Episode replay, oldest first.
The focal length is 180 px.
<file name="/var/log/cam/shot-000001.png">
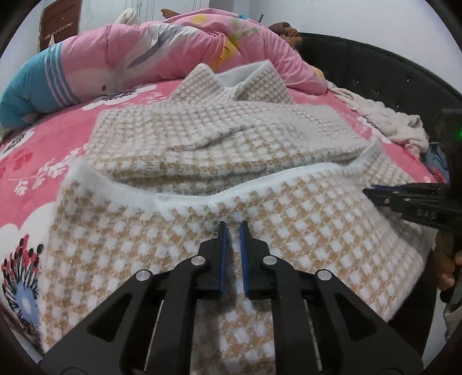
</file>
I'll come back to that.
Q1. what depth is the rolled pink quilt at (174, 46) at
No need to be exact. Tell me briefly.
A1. Around 45 cm.

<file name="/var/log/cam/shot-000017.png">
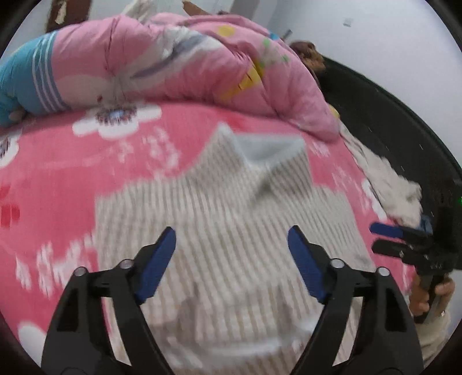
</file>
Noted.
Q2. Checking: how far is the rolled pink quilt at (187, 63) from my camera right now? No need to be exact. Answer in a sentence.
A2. I'd say 41 cm.

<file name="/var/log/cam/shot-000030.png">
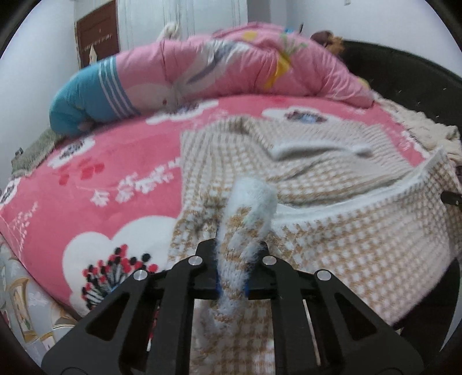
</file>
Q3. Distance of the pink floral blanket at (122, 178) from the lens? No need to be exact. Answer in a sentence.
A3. It's about 27 cm away.

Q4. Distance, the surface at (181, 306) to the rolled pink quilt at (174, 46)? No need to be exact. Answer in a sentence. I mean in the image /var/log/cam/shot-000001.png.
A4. That's roughly 67 cm.

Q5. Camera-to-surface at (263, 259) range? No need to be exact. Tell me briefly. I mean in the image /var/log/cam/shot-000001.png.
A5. Approximately 8 cm.

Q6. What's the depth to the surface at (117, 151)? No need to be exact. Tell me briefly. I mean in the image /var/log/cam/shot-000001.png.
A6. Maybe 14 cm.

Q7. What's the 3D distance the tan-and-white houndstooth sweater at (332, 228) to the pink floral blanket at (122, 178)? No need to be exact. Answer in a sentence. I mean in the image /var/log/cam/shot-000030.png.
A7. I get 32 cm.

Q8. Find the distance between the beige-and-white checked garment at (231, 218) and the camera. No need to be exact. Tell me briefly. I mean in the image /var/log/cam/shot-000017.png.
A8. Roughly 22 cm.

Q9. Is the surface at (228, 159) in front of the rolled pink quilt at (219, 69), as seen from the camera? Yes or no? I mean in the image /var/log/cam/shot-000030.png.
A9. yes

